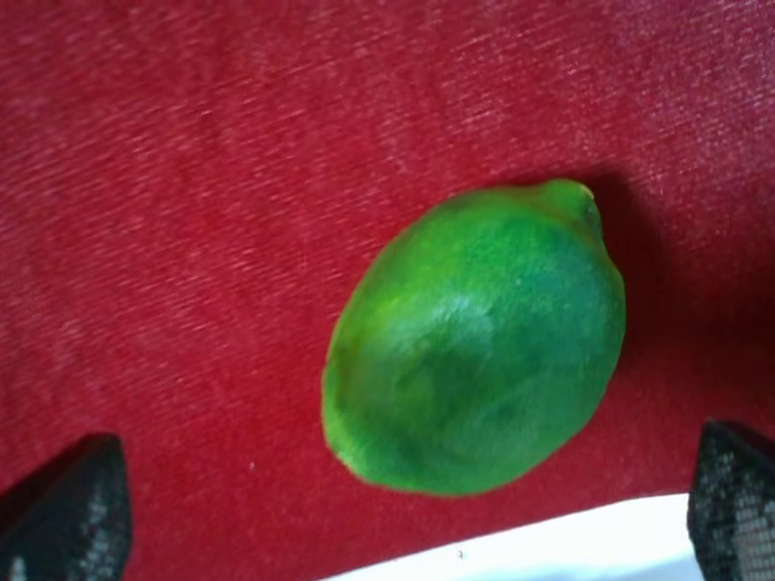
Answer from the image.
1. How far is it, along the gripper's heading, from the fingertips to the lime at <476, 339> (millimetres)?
37 millimetres
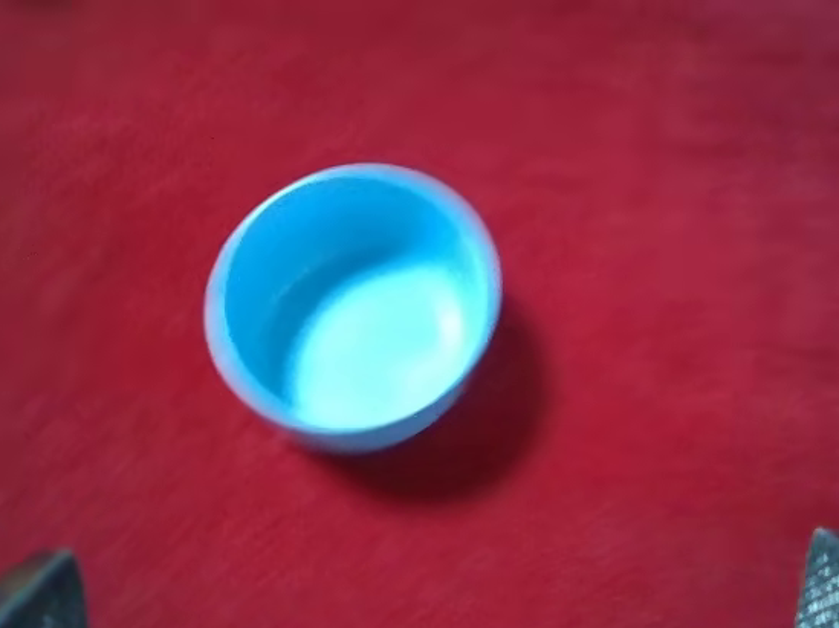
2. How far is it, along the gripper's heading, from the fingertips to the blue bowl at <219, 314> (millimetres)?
254 millimetres
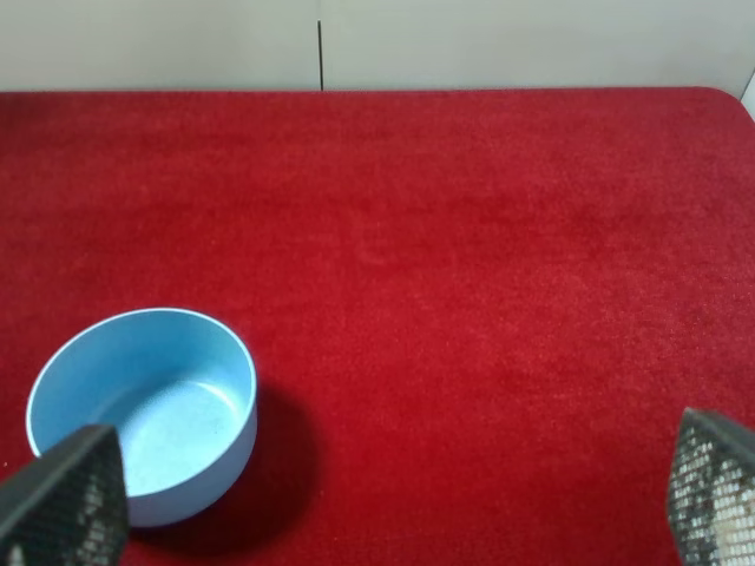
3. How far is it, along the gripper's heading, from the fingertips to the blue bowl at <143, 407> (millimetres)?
267 millimetres
